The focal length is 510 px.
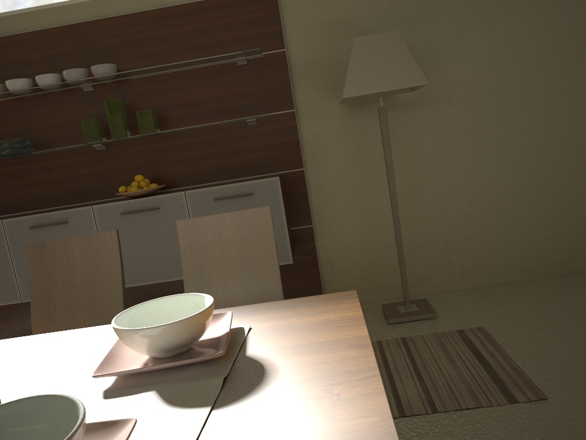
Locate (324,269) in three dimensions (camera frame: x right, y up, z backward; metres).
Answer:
(0.23, -0.36, -3.69)

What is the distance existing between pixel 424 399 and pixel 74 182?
2.75m

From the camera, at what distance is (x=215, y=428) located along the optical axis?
33.0 inches

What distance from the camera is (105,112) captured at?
3.53 meters

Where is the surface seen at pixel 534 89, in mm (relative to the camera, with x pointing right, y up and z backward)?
(1631, 884, -3432)

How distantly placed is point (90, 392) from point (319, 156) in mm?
2719

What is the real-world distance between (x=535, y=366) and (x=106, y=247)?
203 cm

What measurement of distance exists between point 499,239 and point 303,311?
8.79 feet

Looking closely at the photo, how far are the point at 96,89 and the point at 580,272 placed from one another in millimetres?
3641

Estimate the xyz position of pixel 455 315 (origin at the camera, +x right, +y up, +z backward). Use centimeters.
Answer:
(103, -61, -322)

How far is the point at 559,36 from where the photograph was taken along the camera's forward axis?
11.1 ft

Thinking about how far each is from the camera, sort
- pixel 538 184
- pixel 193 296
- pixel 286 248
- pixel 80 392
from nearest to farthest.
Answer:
pixel 80 392 → pixel 193 296 → pixel 286 248 → pixel 538 184

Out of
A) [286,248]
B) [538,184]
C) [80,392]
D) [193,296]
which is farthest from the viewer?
[538,184]

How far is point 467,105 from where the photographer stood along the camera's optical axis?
3.47 m

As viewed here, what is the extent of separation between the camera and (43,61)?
3.50m

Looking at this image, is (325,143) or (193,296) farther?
(325,143)

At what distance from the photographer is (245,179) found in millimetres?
3462

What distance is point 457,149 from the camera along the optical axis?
3.52 meters

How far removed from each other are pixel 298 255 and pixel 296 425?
2.83 m

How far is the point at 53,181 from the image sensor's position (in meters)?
3.62

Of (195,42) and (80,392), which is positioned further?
(195,42)

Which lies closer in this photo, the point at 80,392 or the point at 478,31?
the point at 80,392

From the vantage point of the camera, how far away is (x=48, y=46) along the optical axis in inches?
137
